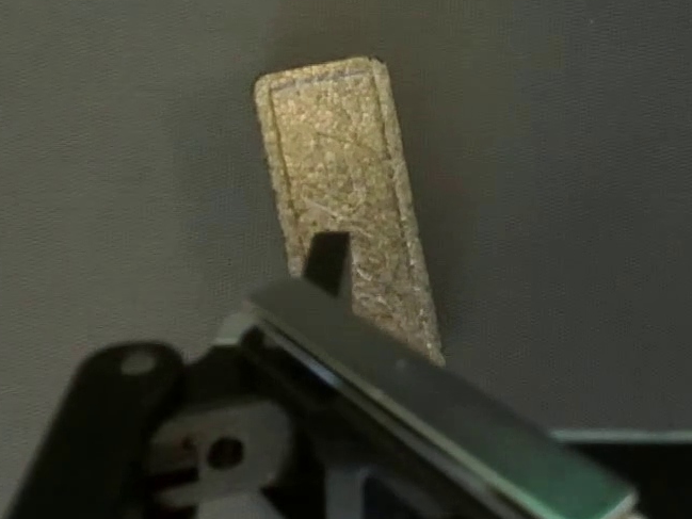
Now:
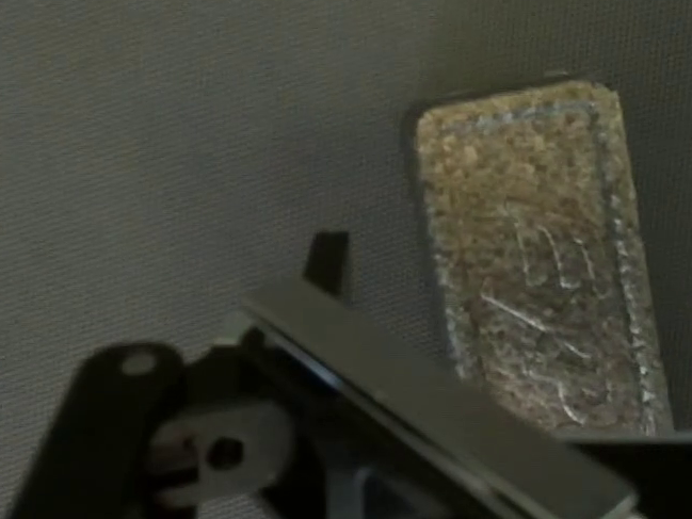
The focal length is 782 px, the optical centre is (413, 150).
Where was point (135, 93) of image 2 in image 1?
[64, 68]
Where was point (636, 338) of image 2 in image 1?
[408, 226]
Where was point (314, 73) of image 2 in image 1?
[188, 53]
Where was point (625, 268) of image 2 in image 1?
[396, 179]
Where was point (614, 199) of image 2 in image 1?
[386, 133]
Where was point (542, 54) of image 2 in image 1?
[342, 39]
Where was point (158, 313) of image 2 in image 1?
[81, 220]
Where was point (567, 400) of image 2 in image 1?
[364, 269]
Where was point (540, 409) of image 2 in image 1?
hidden
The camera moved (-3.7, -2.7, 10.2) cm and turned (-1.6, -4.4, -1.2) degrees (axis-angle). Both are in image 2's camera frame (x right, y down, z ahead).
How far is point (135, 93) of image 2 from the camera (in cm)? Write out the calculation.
In image 1: (64, 68)
Lens distortion: small
With the camera's turn undone = (64, 68) rotated by (1.6, 4.4, 1.2) degrees = (135, 42)
Disparity in y = 42 - 93 = -51 px
Pixels from centre = 42 - 150 = -108 px
Depth = (focal length * move down - pixels from centre * move ahead) / disparity = (782 * (-2.7) - (-108) * 10.2) / (-51) = (-2111.4 - (-1101.6)) / (-51) = -1009.8 / (-51) = 19.8 cm
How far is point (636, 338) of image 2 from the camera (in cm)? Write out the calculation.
In image 1: (408, 226)
Lens distortion: small
With the camera's turn undone = (408, 226) rotated by (1.6, 4.4, 1.2) degrees = (467, 205)
Disparity in x = 467 - 636 = -169 px
Pixels from centre = 467 - 413 = 54 px
Depth = (focal length * move right - pixels from centre * move ahead) / disparity = (782 * (-3.7) - 54 * 10.2) / (-169) = (-2893.4 - 550.8) / (-169) = -3444.2 / (-169) = 20.4 cm
